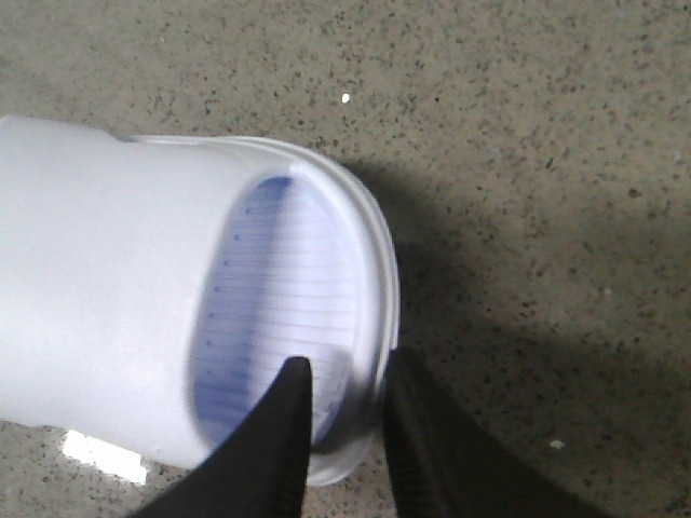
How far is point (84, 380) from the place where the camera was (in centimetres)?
13.2

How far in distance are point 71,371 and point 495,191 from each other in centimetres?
14.2

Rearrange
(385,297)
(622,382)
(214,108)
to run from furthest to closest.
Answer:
(214,108), (622,382), (385,297)

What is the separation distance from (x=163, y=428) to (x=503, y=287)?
0.111m

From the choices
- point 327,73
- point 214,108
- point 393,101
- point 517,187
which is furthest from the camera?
point 214,108

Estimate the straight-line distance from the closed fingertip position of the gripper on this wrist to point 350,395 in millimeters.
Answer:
3

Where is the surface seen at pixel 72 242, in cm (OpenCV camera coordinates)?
(-7.2, -0.1, 13.9)

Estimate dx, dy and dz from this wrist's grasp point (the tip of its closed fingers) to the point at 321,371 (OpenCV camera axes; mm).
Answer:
(-8, 0, 19)

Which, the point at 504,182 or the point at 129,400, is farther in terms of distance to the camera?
the point at 504,182

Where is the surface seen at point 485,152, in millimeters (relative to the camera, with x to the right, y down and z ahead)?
(50, -35, 195)

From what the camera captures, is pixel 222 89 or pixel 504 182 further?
pixel 222 89

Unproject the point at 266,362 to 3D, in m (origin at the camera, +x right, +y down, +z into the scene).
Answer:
(-0.023, 0.032, 0.147)

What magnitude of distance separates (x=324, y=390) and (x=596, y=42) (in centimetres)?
15.4

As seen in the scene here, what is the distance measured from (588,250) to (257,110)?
169 mm

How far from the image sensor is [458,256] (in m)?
0.187

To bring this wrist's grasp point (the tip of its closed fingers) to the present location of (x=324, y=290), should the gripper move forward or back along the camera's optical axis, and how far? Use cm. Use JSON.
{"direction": "forward", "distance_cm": 2.8}

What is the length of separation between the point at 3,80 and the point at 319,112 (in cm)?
31.6

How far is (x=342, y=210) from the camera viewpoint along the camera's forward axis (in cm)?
13.7

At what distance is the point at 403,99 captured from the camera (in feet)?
0.726

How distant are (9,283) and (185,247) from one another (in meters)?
0.045

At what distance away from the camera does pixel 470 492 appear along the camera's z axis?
65 millimetres

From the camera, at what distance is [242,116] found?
26.7 centimetres

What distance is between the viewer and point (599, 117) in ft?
0.588

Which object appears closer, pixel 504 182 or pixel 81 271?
pixel 81 271

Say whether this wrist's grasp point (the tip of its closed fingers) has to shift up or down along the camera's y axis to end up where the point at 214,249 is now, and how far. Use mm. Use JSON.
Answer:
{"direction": "up", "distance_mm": 31}

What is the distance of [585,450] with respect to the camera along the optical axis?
15.0cm

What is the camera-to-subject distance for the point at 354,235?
133 millimetres
